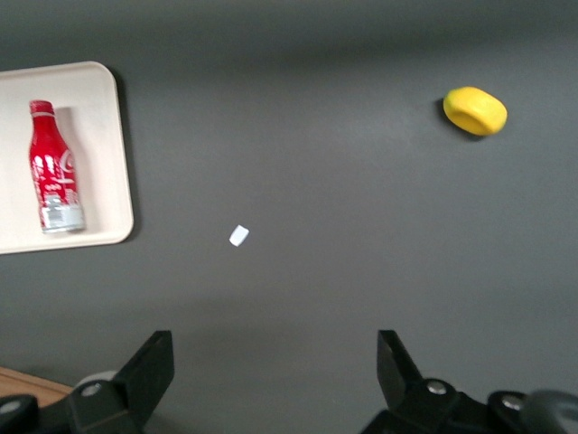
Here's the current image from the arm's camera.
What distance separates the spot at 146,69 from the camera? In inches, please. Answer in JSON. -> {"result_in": 20.3}
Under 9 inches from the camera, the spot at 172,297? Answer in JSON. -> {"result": false}
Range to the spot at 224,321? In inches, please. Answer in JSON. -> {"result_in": 21.0}
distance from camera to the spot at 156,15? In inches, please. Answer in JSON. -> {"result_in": 20.1}
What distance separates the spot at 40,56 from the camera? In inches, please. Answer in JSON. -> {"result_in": 20.5}
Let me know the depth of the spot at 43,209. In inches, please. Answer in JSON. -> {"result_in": 19.0}
